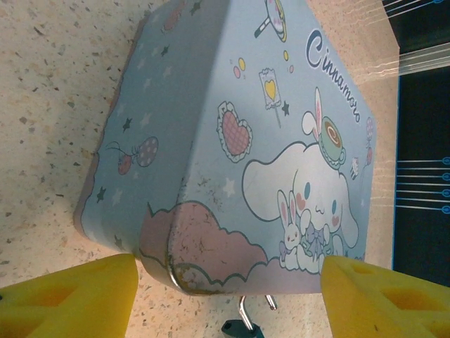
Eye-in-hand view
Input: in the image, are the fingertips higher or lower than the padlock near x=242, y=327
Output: higher
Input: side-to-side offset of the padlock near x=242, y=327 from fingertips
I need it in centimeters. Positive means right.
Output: +0.8
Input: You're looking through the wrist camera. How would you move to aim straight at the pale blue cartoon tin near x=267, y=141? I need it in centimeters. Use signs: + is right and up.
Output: (+1.4, +3.4)
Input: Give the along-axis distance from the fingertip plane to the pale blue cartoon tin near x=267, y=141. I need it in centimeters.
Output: 3.2
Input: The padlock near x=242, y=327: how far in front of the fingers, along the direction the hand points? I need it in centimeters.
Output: 2.7
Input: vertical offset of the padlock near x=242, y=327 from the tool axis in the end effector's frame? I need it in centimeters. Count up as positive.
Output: -7.4
